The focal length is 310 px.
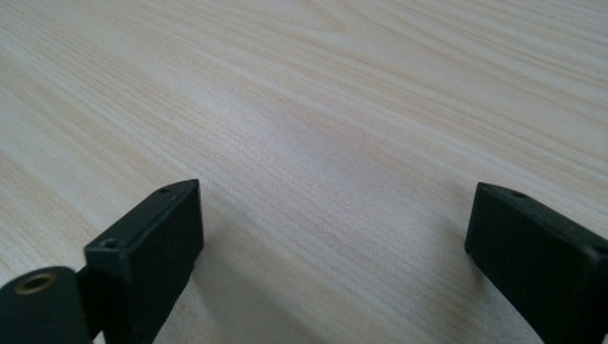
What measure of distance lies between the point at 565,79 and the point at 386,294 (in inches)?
4.95

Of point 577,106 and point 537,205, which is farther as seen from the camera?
point 577,106

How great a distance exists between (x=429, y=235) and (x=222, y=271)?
0.07 m

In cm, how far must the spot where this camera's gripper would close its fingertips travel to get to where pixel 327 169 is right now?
0.8

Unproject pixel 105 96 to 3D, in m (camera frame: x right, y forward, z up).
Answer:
(-0.084, 0.132, 0.032)

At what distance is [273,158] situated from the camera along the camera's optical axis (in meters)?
0.12

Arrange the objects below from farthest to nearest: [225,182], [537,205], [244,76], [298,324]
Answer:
[244,76] > [225,182] > [298,324] > [537,205]

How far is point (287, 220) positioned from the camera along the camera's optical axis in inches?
4.18

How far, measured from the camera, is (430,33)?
0.492 ft

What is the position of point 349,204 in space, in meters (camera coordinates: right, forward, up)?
(0.016, 0.109, -0.011)

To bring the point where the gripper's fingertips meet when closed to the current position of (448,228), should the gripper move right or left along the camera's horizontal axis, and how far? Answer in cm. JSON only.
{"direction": "right", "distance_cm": 4.0}

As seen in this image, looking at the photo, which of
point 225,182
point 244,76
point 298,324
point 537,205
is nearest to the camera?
point 537,205

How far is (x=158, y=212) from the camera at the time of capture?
0.07 m

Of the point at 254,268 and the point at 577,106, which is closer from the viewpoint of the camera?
the point at 254,268

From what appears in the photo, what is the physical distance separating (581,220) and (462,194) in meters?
0.04

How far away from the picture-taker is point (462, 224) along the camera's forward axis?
10.6cm

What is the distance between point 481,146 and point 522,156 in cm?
1.5

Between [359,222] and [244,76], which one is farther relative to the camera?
[244,76]

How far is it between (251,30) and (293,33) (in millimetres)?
20

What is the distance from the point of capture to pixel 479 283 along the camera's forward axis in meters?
0.10

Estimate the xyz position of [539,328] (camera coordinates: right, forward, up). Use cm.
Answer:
(4.9, 6.4, -3.3)

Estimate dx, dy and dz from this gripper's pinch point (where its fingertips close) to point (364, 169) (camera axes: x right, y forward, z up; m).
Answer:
(0.014, 0.003, 0.007)

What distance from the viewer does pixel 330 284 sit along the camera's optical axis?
97 millimetres

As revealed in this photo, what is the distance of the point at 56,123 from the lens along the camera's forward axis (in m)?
0.12

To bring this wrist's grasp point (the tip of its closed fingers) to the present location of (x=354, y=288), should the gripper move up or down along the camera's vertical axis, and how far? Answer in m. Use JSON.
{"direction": "down", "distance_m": 0.030}

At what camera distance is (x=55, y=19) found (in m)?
0.16

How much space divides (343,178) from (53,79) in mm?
134
